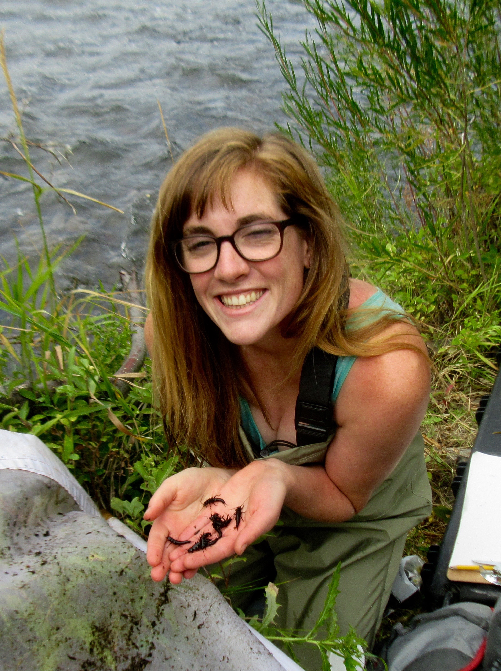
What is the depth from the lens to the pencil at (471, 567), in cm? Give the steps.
Edges: (449, 567), (493, 567)
True size parallel to the image plane ≈ 5.0 cm
Size in the image = 493 - 449 = 44 px
Focal length ≈ 640 px
Depth = focal length * true size / size in the image = 640 * 5.0 / 44 = 72.7 cm
